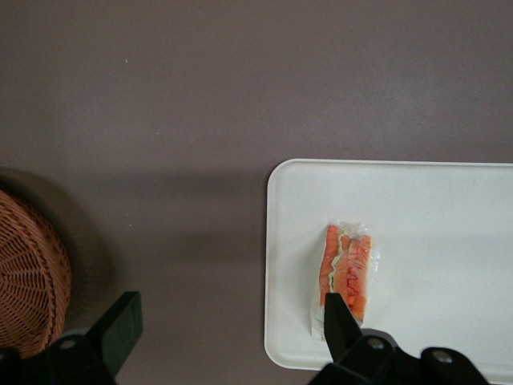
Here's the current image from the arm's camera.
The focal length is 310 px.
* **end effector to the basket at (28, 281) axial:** 22.5 centimeters.
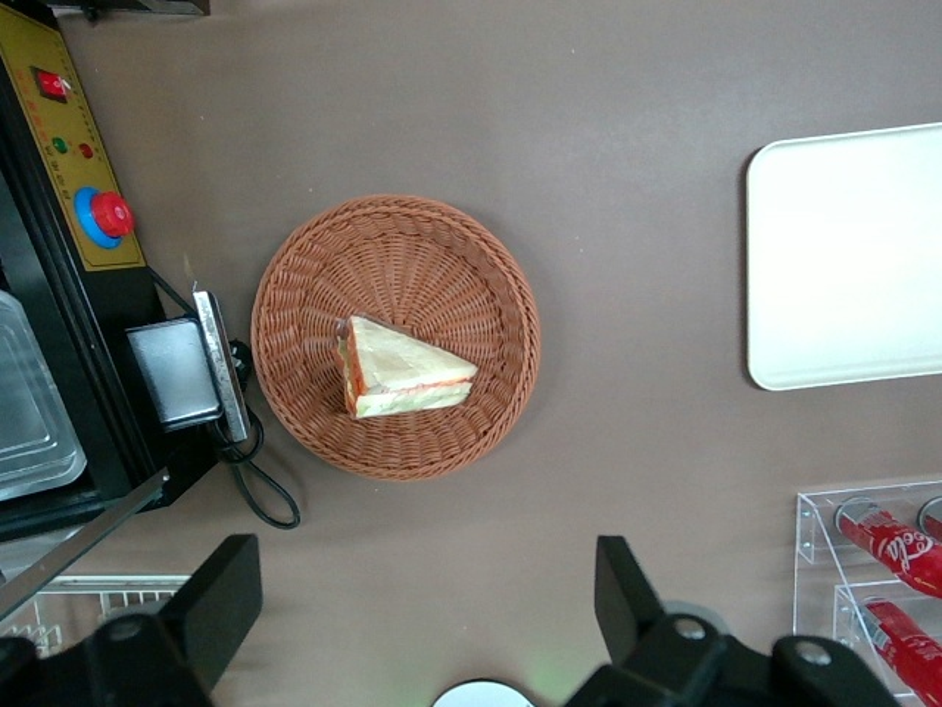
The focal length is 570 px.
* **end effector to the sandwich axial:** 37.5 centimeters.
